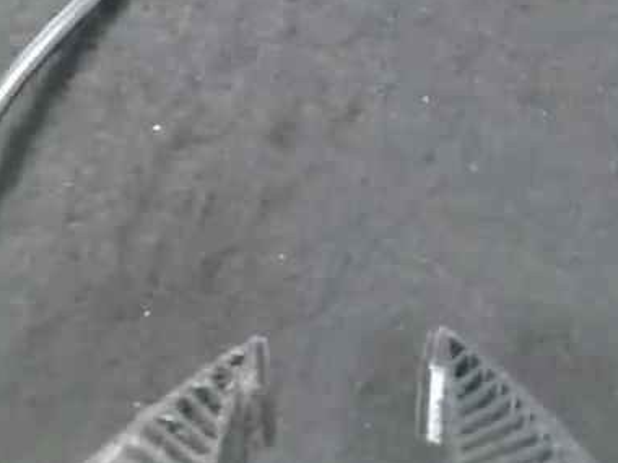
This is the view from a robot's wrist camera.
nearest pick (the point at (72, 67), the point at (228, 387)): the point at (228, 387)
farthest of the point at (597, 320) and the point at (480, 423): the point at (597, 320)
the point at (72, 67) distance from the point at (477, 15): 91 mm
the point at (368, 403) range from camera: 150 mm
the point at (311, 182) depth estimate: 160 mm
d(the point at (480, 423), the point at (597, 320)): 60 mm
